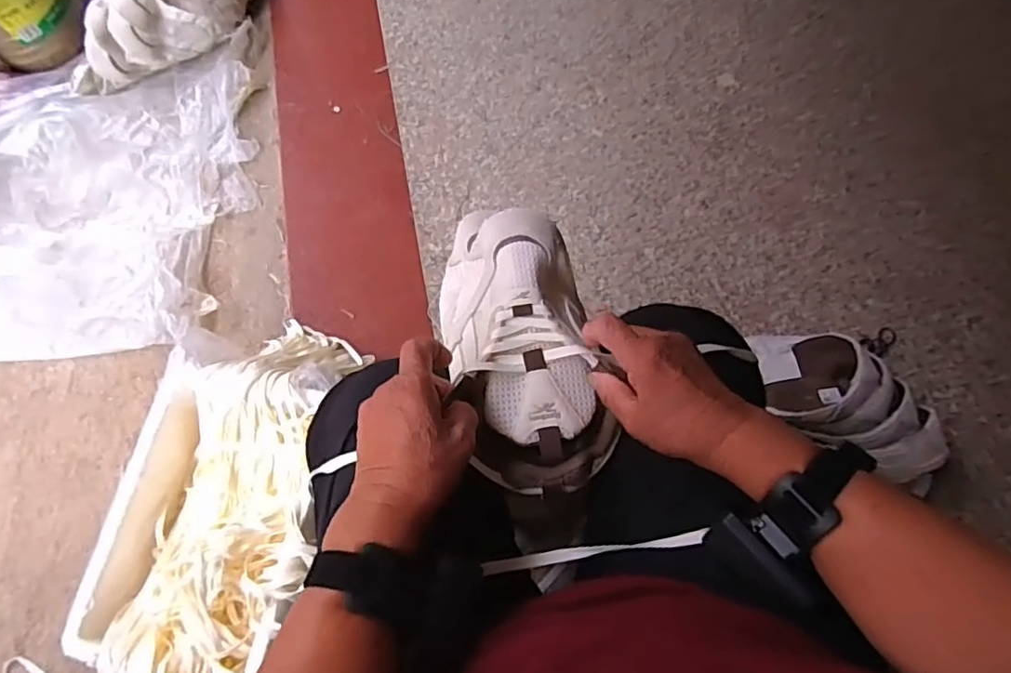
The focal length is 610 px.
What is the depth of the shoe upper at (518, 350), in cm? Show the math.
Edge pixels: (484, 211), (558, 492)
Real span ≈ 23.0 cm
Apparent span = √((558 − 484)² + (492 − 211)²) = 291 px
Depth = focal length × real span / apparent span = 610 × 23.0 / 291 = 48.2 cm
